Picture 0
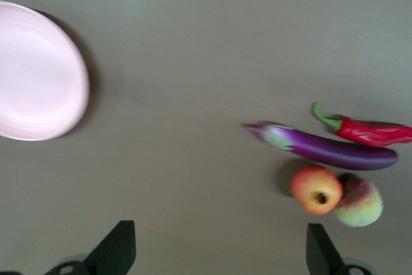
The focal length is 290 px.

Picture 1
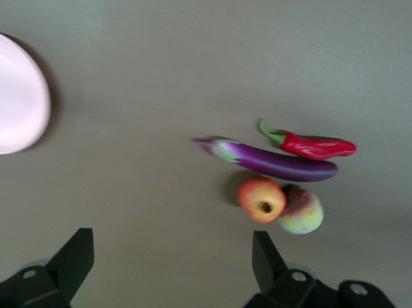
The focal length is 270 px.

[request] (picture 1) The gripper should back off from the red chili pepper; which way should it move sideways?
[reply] left
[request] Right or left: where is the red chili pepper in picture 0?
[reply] right
